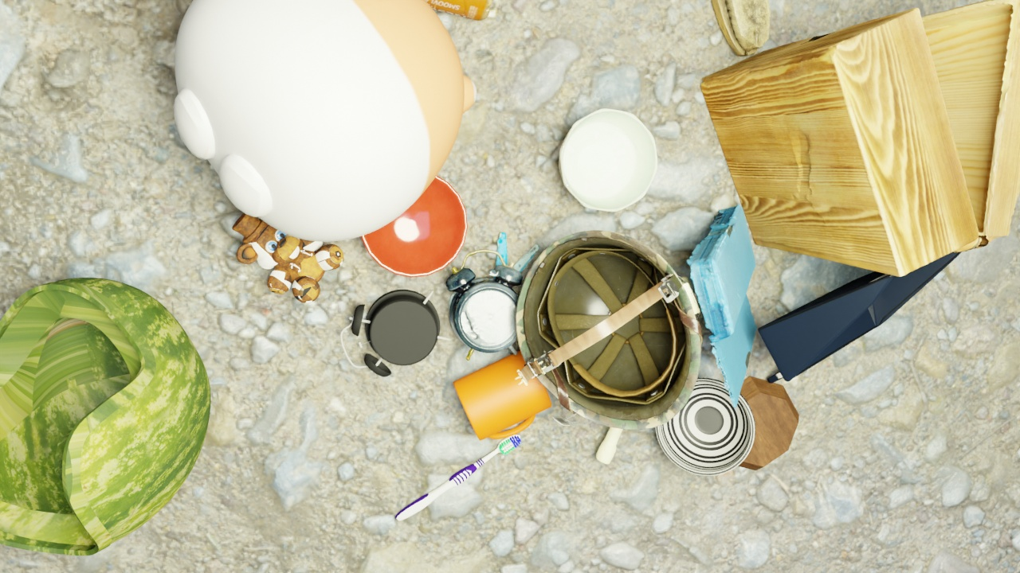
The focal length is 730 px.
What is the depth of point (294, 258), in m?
0.779
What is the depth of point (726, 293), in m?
0.829
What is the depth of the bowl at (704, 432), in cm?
93.4
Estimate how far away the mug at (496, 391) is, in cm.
88.9
